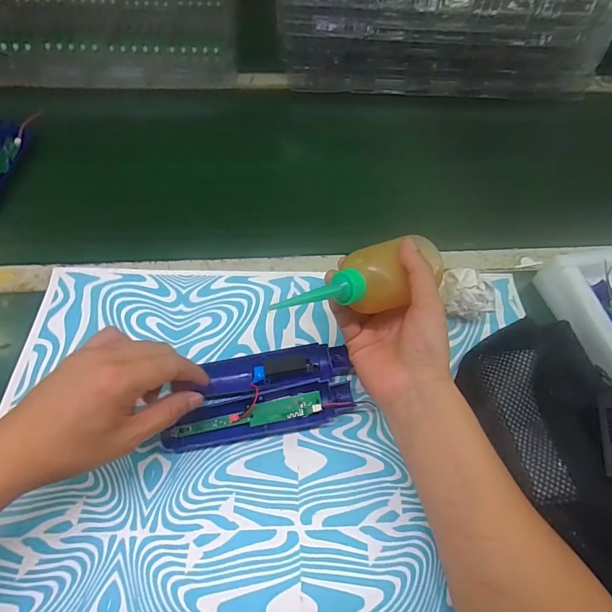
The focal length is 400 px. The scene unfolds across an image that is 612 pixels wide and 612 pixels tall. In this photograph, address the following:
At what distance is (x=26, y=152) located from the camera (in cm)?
57.3

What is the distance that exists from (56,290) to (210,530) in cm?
30.5

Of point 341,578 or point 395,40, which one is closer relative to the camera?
point 341,578

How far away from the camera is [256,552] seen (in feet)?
1.052

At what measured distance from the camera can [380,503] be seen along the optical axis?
345 millimetres

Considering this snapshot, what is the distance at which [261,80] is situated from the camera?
2.363 feet

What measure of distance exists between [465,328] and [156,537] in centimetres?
36.5

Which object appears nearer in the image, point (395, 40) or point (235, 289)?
point (235, 289)

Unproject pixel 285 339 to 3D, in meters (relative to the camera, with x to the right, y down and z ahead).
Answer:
(-0.022, 0.035, 0.428)

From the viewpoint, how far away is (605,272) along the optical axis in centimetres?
45.8

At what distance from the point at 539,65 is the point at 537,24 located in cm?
7.1

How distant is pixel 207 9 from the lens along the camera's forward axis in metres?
0.803

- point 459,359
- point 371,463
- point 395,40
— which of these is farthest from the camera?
point 395,40

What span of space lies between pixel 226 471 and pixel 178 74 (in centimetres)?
67.0

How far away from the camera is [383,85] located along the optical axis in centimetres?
72.0

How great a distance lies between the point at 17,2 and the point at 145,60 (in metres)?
0.319

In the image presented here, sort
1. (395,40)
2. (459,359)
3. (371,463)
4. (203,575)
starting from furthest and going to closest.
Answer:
1. (395,40)
2. (459,359)
3. (371,463)
4. (203,575)

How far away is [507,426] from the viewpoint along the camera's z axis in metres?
0.356

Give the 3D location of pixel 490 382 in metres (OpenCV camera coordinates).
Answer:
(0.174, 0.072, 0.377)

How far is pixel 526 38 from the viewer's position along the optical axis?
27.07 inches

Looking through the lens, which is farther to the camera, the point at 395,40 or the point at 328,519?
the point at 395,40

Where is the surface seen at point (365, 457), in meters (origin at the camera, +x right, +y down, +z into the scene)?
(0.054, 0.139, 0.367)

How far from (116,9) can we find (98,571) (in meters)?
0.914
